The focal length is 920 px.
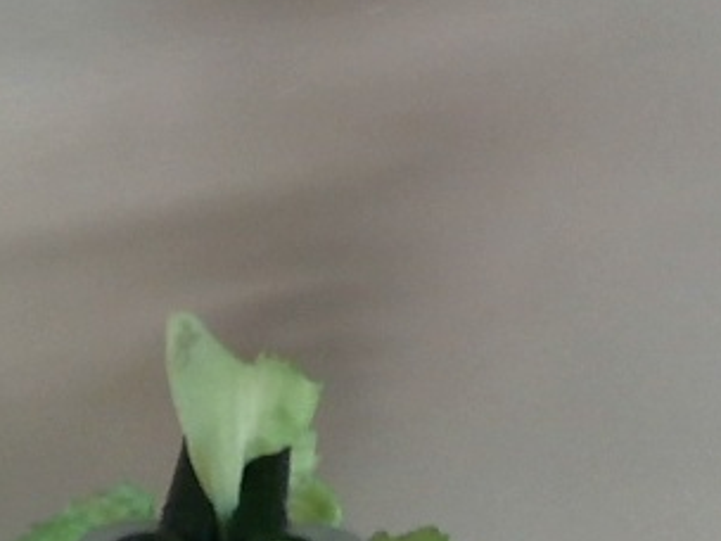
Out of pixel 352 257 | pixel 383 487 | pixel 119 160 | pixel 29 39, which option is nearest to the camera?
pixel 29 39

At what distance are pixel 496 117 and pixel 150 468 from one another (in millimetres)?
174

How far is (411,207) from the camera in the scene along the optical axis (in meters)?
0.302

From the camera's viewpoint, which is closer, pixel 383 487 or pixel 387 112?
pixel 387 112

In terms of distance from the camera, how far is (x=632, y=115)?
0.298 m

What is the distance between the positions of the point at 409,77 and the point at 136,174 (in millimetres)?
91

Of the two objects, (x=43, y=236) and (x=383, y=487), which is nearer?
(x=43, y=236)

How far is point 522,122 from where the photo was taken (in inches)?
11.57

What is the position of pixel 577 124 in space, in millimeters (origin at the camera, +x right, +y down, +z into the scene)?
(70, -47, 297)

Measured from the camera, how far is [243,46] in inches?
10.66

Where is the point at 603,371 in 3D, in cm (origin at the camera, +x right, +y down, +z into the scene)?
(8.7, 3.5, 34.2)

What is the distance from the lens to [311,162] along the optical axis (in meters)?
0.291

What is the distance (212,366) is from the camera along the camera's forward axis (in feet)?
0.461

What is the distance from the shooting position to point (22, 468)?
32.9cm

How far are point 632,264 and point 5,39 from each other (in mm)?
218

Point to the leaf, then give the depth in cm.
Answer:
(233, 425), 14.3 cm

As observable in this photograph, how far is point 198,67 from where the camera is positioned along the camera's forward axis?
27.2 cm

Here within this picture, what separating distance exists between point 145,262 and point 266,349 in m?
0.052
